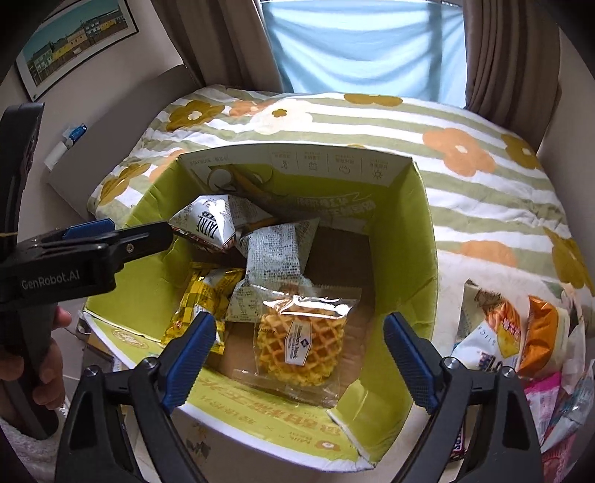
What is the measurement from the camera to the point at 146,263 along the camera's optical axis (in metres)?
0.240

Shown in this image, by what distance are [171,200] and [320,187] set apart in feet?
0.626

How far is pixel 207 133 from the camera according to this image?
854mm

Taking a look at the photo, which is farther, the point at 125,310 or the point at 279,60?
the point at 279,60

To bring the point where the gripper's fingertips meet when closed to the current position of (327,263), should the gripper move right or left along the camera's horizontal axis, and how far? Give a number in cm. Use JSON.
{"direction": "right", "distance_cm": 3.4}

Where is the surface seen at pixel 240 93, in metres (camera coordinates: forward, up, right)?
(1.101, 0.961, -0.351)

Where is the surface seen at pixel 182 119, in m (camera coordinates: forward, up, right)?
(0.916, 0.686, -0.598)

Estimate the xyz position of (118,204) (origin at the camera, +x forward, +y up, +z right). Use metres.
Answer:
(0.602, 0.169, -0.630)

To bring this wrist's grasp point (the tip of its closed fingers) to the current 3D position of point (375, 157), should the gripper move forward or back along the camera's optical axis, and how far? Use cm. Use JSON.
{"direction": "forward", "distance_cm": 6.7}

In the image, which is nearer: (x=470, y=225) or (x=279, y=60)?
(x=470, y=225)

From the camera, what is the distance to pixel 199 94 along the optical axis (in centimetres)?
102.4

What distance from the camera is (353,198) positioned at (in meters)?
0.250

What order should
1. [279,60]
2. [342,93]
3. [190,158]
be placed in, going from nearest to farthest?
1. [190,158]
2. [342,93]
3. [279,60]

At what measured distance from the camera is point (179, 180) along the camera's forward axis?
0.267 metres

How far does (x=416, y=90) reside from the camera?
3.189 feet

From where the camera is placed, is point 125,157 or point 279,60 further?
point 279,60

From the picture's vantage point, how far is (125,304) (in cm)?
20.7

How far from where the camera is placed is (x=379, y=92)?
108.1cm

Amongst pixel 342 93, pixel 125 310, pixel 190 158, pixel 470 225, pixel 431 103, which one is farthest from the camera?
pixel 342 93

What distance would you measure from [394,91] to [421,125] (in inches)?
23.39

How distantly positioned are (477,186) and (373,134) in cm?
40.5

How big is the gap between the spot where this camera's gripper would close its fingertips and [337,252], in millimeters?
172

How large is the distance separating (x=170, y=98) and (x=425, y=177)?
1.421 m

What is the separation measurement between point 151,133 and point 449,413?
135.3cm

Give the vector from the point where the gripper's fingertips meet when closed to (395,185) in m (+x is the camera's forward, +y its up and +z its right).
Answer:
(0.082, 0.105, 0.097)

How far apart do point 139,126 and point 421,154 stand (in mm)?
1347

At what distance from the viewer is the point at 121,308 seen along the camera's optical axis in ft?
0.658
